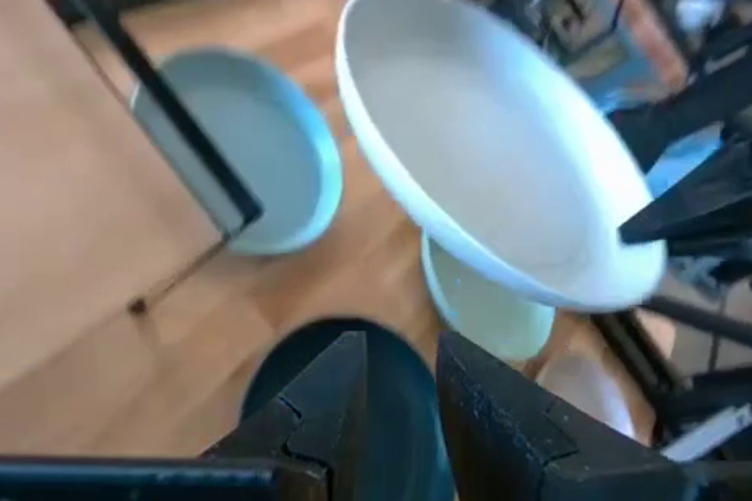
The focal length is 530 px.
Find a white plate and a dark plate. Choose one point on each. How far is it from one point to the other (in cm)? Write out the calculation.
White plate: at (503, 161), depth ≈ 27.7 cm
Dark plate: at (405, 492), depth ≈ 42.1 cm
Offset across the image ≈ 24.1 cm
Depth offset = 42.1 - 27.7 = 14.4 cm
Straight-line distance = √(offset across the image² + depth offset²) = √(24.1² + 14.4²) = 28.1 cm
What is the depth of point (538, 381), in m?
0.580
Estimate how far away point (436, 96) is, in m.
0.267
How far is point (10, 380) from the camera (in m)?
0.179
